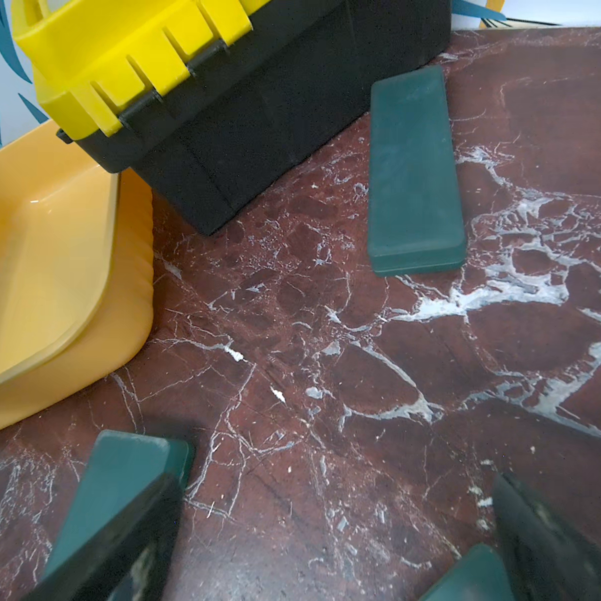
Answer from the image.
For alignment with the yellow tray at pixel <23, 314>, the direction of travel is left.
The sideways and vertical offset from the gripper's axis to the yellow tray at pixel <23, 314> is 34.8 centimetres to the left and 9.7 centimetres down.
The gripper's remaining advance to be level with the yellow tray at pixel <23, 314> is 26.2 centimetres.
